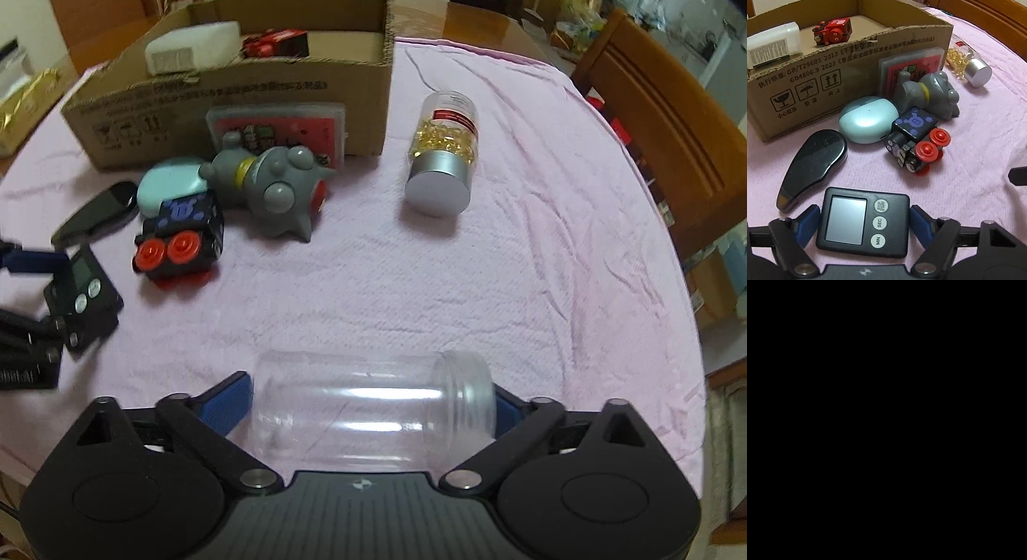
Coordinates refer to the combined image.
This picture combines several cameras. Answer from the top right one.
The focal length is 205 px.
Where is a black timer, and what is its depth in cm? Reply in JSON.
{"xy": [863, 222], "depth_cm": 14.7}
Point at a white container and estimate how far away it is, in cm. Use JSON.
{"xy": [770, 46], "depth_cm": 21.4}
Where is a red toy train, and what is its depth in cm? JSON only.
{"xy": [833, 31], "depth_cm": 23.9}
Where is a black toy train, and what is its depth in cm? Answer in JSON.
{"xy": [916, 143], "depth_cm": 16.6}
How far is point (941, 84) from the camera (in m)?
0.184
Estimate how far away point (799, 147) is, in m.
0.190
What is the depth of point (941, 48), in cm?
20.0
